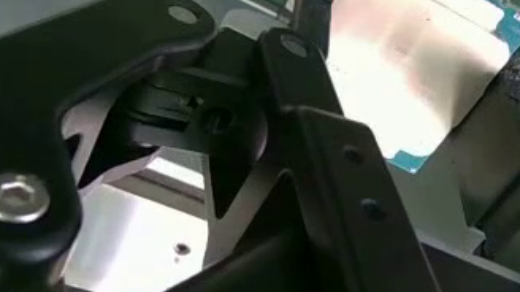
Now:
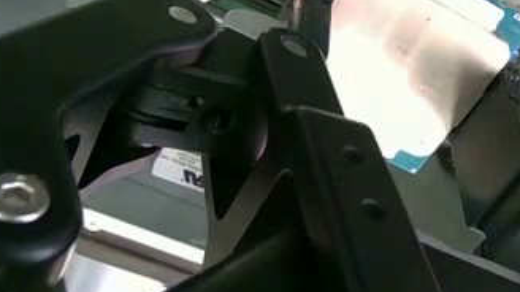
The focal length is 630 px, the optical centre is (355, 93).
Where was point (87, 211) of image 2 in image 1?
hidden
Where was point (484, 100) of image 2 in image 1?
on the gripper
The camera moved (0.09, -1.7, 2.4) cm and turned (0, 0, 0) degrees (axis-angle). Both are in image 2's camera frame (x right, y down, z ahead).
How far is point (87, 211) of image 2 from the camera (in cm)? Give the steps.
Same point in image 1: hidden, so can't triangulate
Depth ≈ 17.8 cm
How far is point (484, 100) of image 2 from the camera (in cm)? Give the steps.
Same point in image 1: it moves with the camera, so can't triangulate
Depth ≈ 15.2 cm
